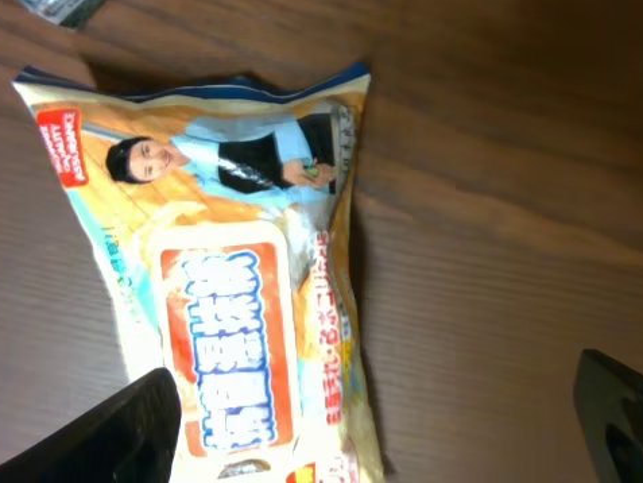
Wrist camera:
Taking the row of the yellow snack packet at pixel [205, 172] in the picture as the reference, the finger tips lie below it.
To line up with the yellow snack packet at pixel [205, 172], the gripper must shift left.
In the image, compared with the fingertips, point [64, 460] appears lower.
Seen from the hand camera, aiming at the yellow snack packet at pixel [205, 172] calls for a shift up.
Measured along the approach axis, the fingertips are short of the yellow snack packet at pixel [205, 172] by 91 millimetres.
